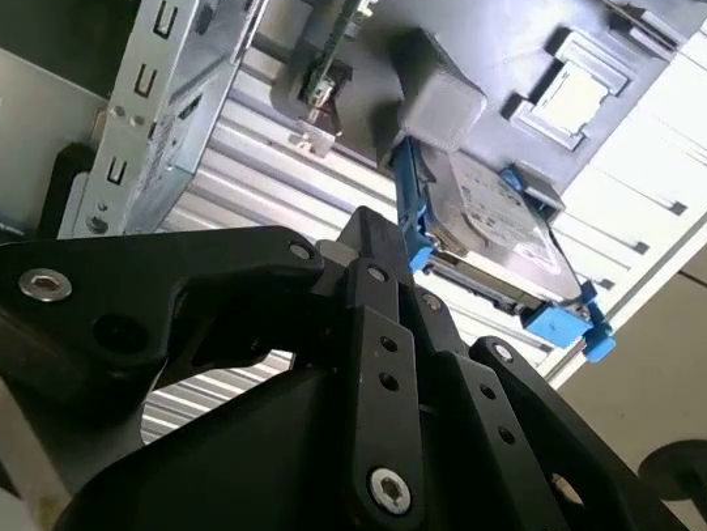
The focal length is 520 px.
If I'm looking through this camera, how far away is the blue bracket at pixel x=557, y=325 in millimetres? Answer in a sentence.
From the lens, the blue bracket at pixel x=557, y=325 is about 247 millimeters away.
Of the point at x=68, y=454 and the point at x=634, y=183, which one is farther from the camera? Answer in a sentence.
Of the pair the point at x=634, y=183 and the point at x=68, y=454, the one farther out is the point at x=634, y=183.
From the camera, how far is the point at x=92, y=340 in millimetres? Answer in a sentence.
The camera is separated from the point at x=92, y=340 by 67 millimeters.
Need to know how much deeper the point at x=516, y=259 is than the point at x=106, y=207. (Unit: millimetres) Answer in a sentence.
The additional distance from the camera to the point at x=516, y=259, beyond the point at x=106, y=207, is 56 millimeters.
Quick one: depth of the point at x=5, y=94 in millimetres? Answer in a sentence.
From the viewpoint of this photo, the point at x=5, y=94 is 193 millimeters away.
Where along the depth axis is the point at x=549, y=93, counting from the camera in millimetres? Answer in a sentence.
Along the camera's viewing axis, the point at x=549, y=93 is 324 millimeters out.
